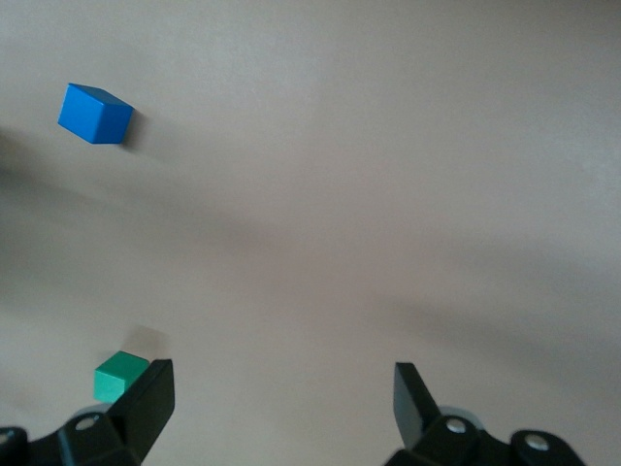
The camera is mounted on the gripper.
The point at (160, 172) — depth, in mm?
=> 467 mm.
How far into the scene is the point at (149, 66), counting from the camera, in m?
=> 0.44 m.
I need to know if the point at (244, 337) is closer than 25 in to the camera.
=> Yes.
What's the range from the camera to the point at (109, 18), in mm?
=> 434 mm.
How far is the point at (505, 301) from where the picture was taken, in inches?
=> 16 in.
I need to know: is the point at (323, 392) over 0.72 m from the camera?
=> No.
